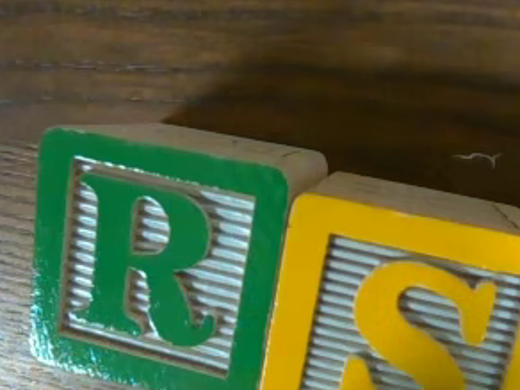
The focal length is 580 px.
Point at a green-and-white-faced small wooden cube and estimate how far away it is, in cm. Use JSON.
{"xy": [166, 196], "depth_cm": 6.8}
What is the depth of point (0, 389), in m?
0.114
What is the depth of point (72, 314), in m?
0.073
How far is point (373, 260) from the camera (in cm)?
6.5
